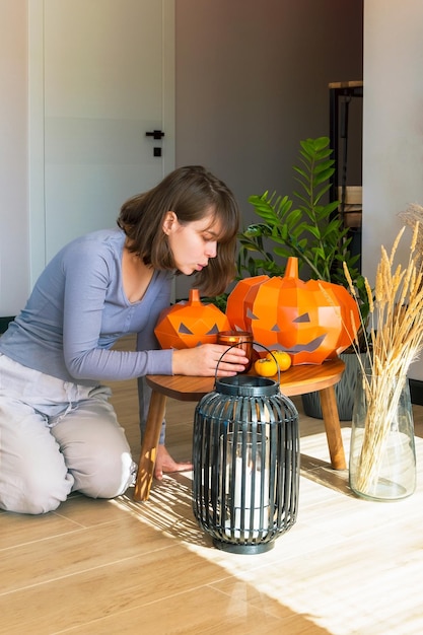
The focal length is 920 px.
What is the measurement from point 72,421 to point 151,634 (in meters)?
0.89

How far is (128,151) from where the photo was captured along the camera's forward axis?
18.8 feet

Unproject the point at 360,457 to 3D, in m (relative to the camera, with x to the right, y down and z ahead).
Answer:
(0.41, 0.38, 2.51)

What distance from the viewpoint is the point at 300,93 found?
6.68 m

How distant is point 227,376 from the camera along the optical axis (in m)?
2.28

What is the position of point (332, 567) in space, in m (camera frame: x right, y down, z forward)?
(0.27, 0.55, 2.05)

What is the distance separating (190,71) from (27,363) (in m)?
3.91

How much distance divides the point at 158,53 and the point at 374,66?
240cm

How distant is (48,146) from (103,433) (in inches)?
126

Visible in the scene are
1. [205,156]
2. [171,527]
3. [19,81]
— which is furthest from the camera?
[205,156]

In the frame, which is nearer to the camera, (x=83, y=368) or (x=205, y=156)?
(x=83, y=368)

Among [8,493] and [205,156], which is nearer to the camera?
[8,493]

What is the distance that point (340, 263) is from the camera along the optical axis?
13.1ft

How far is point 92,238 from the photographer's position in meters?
2.41

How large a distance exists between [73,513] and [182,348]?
523 millimetres

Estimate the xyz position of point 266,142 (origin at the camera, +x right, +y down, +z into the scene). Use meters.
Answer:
(0.39, -1.23, 6.51)

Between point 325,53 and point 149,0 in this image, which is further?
point 325,53

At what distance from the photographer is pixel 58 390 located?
2.53m

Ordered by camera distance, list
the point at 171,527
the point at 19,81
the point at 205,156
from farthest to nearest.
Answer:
the point at 205,156, the point at 19,81, the point at 171,527

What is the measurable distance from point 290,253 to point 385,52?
2.88ft

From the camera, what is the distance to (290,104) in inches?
261

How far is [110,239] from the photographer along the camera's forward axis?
2.41m

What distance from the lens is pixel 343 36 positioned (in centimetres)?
693
